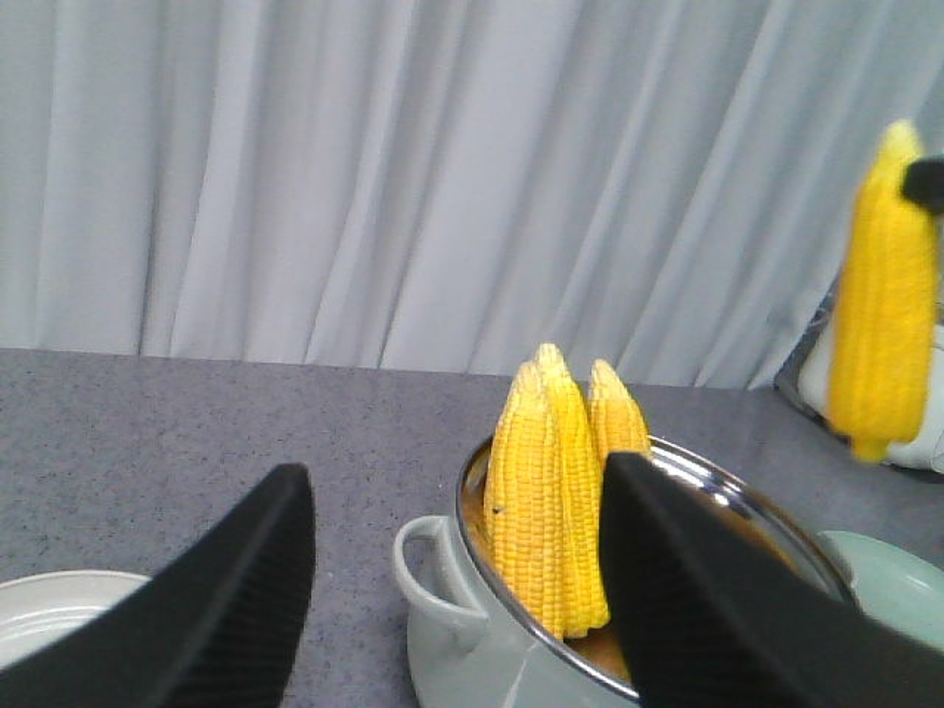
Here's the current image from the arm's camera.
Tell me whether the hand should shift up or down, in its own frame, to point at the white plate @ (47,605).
You'd move down.
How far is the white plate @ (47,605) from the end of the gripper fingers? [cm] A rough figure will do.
About 41 centimetres from the white plate @ (47,605).
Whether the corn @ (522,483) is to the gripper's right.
Yes.
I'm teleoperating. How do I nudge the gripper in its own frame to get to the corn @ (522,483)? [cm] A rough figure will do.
It's 4 centimetres right, 17 centimetres down and 25 centimetres forward in the gripper's frame.
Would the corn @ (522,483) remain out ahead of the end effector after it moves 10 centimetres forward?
Yes.
